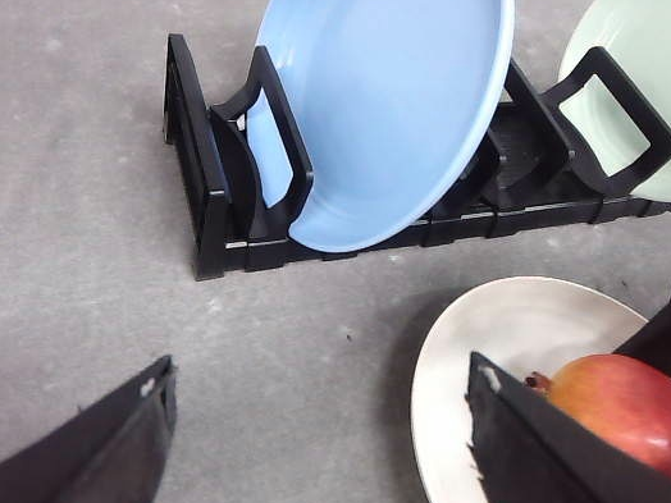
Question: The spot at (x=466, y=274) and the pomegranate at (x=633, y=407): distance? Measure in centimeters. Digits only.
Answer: 14.6

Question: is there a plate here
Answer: yes

